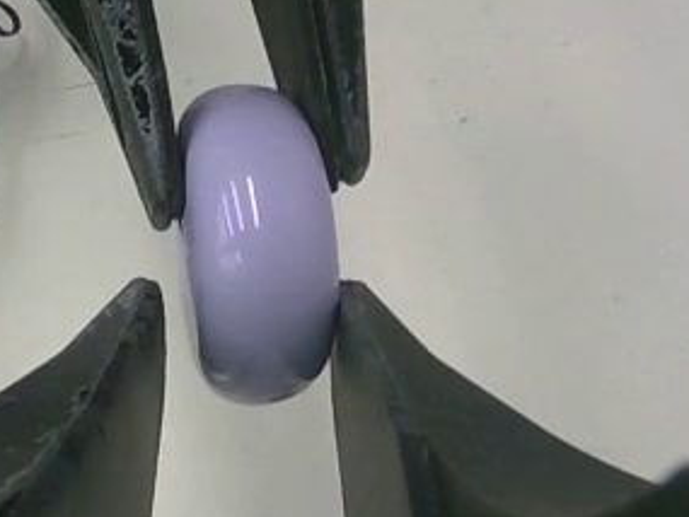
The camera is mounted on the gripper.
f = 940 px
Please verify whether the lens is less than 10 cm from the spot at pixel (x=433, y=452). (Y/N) Y
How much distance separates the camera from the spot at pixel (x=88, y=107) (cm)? 54.4 cm
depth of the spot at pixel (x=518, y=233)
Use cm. 48.3 cm
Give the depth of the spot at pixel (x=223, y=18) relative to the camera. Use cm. 59.0 cm
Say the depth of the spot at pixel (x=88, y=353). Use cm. 10.9 cm
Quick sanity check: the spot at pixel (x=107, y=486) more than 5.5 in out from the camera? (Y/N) N
